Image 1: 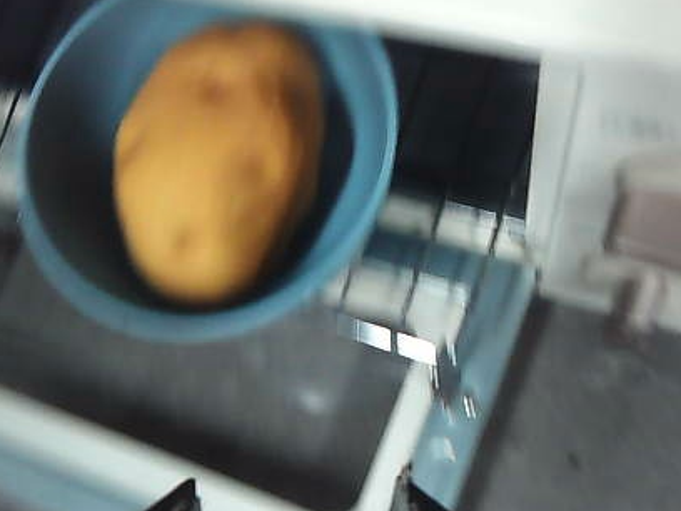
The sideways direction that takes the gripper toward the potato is left.
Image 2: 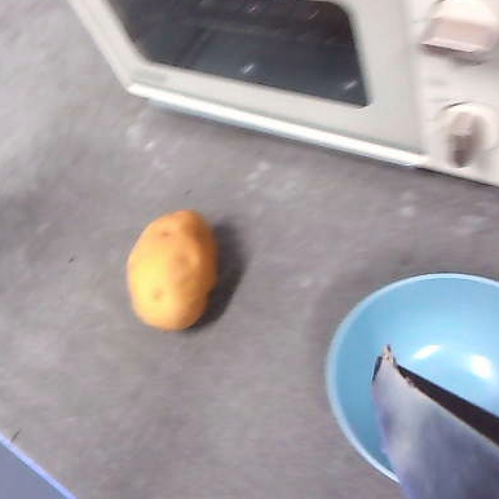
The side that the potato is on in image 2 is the left.
